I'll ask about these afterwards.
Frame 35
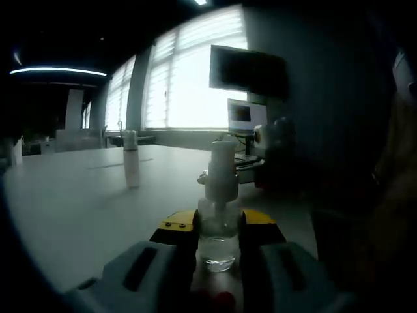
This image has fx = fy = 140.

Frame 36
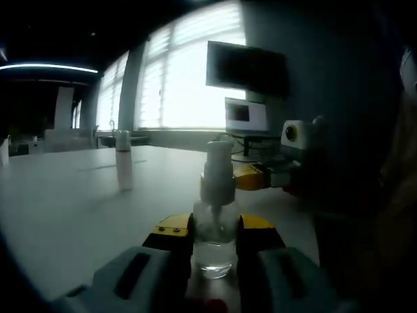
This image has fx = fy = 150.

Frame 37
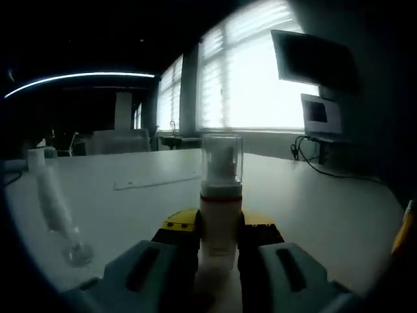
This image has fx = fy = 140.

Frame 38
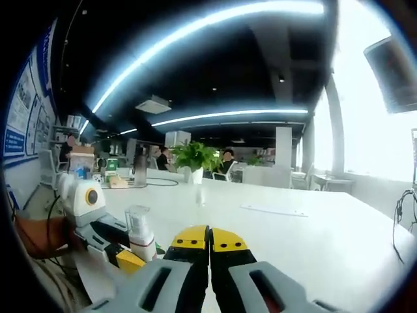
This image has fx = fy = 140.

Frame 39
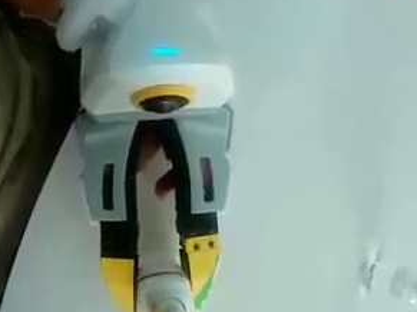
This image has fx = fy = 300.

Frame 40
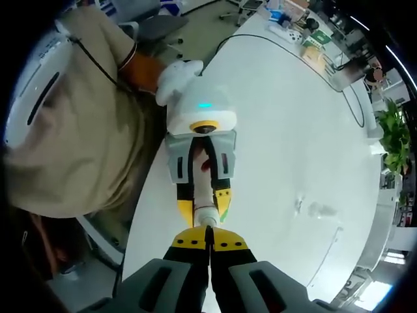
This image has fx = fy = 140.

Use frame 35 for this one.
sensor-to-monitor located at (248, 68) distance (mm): 858
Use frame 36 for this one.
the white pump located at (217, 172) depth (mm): 84
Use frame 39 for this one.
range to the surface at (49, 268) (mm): 201
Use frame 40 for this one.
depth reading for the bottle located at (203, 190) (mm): 224
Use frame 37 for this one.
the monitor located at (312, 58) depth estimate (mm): 497
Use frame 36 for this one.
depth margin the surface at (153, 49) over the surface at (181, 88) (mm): 254
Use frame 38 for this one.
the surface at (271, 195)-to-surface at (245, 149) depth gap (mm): 4770
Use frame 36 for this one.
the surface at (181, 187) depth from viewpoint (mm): 311
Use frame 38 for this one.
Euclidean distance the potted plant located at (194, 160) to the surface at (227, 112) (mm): 3562
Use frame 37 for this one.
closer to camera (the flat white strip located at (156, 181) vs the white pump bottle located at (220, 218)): white pump bottle
